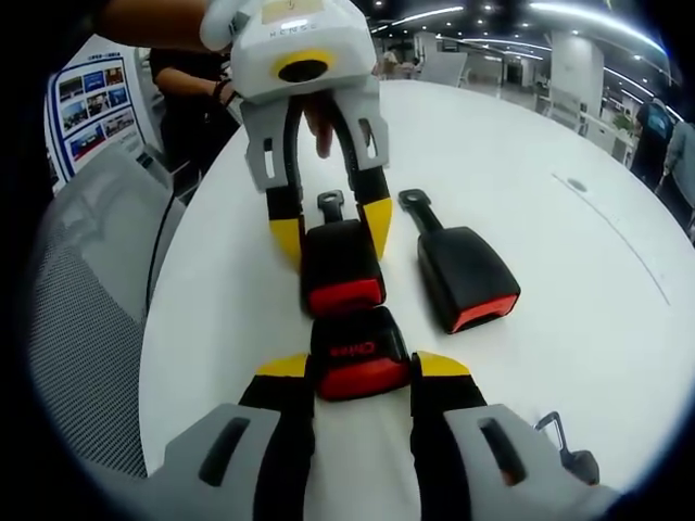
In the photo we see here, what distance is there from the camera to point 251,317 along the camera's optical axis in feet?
0.513

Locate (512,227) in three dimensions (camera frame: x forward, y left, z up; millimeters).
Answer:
(189, -159, 30)

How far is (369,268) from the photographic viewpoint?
133mm

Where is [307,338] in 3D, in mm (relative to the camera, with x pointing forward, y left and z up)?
(142, 30, -53)

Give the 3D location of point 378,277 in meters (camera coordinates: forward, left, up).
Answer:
(0.130, -0.014, -0.011)

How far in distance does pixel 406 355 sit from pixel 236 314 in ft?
0.425

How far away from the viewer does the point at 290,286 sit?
173 millimetres

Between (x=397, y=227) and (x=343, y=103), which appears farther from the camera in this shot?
(x=397, y=227)

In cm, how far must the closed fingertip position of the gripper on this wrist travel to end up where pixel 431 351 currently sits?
4.4

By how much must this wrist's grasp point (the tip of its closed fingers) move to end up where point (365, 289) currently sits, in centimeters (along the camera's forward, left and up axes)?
(0.4, -0.3, 4.4)

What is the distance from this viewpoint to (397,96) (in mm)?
637

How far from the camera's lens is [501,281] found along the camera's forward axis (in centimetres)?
11.7

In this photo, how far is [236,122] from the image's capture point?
87.1 cm

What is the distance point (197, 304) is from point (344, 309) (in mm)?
140

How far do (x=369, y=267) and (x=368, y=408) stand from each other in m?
0.082

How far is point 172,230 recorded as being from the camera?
0.271 meters

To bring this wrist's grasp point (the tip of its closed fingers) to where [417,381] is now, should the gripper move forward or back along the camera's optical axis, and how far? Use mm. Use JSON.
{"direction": "back", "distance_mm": 40}

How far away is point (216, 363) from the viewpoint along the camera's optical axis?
0.429ft

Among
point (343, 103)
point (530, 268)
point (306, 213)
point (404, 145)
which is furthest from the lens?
point (404, 145)

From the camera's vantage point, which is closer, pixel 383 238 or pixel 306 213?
pixel 383 238

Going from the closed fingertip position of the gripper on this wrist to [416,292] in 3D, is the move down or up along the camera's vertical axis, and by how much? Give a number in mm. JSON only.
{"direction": "up", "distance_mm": 37}

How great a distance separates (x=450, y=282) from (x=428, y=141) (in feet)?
0.981

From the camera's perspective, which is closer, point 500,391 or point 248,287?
point 500,391

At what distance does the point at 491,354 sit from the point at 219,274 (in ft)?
0.758

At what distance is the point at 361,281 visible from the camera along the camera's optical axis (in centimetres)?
12.8

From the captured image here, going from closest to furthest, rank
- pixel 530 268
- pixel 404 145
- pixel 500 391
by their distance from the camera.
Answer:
pixel 500 391, pixel 530 268, pixel 404 145

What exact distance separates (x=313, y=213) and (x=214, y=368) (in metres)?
0.174
